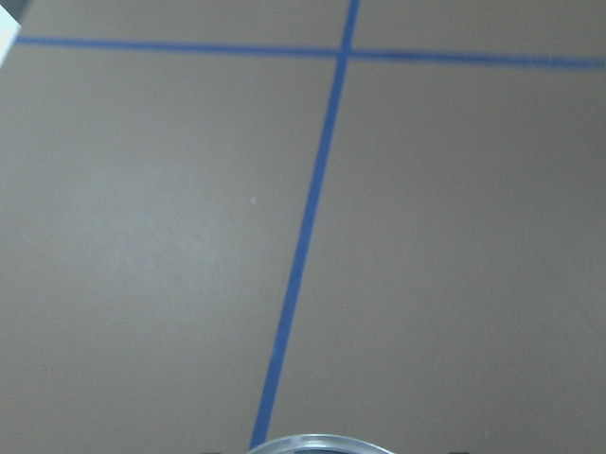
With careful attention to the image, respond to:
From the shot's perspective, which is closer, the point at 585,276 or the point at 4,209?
the point at 585,276

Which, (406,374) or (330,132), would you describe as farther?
(330,132)

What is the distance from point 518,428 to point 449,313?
8.5 centimetres

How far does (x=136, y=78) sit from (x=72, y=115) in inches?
3.25

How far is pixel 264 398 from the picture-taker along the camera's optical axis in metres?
0.323

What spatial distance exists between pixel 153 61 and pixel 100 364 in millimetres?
336

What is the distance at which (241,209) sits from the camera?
0.397 meters

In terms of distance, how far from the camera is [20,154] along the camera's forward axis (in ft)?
1.565

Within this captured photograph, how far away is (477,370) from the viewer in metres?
0.306

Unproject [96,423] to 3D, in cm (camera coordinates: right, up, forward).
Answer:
(-15.9, -15.0, 33.6)

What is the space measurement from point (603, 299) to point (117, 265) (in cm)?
38.9

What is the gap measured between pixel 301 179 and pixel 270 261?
8.3 cm

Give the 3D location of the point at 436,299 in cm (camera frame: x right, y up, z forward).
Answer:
(10.0, -5.3, 33.2)

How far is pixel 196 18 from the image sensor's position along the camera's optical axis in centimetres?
51.9

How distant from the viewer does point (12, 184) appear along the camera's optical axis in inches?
18.11

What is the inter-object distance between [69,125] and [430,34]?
39.7 cm

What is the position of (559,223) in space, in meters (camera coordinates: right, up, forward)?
(0.198, 0.004, 0.340)

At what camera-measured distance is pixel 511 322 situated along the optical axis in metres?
0.315

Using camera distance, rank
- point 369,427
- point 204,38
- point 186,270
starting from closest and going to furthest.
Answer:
1. point 369,427
2. point 186,270
3. point 204,38

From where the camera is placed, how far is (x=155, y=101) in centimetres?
47.4

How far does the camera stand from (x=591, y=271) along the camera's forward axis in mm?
320

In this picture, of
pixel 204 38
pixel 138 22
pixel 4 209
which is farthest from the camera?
pixel 138 22

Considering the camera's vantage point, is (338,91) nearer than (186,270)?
No
